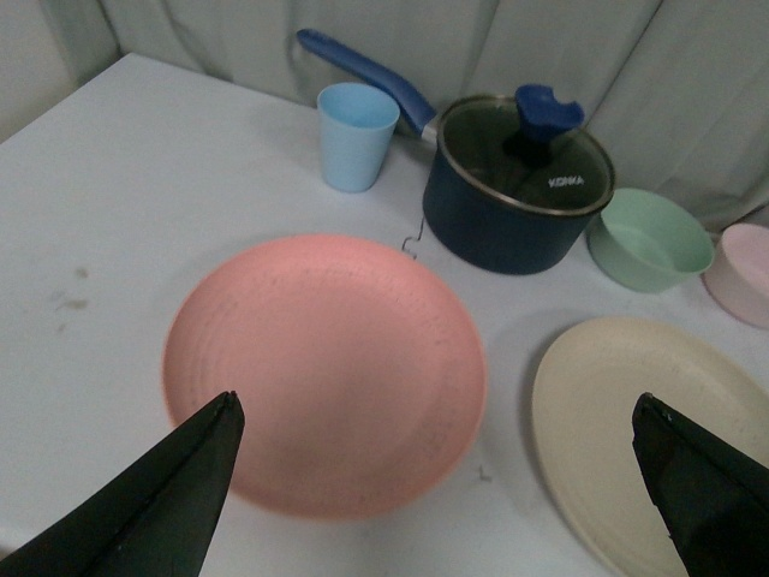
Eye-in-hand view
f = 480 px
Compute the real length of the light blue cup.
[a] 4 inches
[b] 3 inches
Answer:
a
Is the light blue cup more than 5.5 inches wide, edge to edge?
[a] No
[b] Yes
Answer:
a
